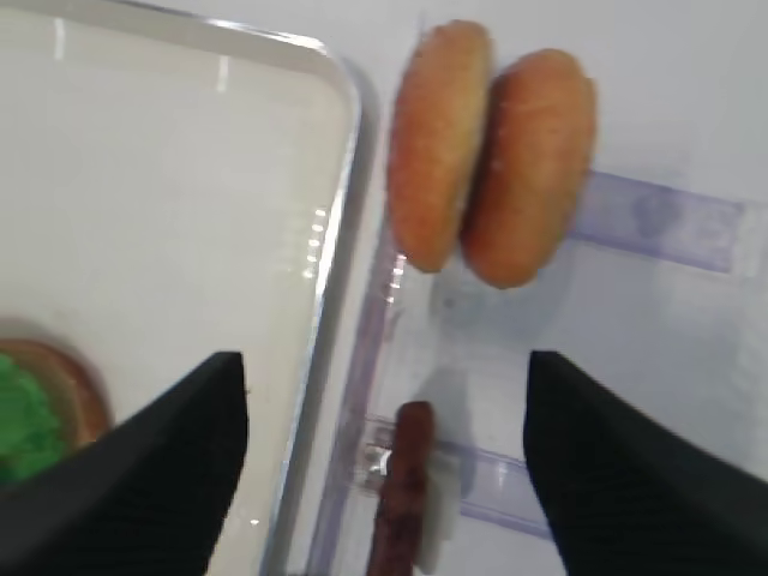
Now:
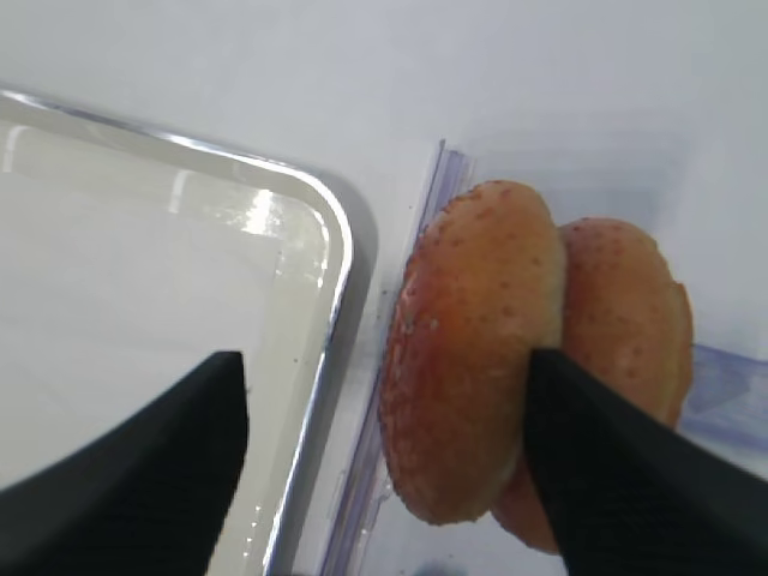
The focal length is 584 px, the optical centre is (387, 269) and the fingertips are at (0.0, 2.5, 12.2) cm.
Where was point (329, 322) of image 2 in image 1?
[345, 174]
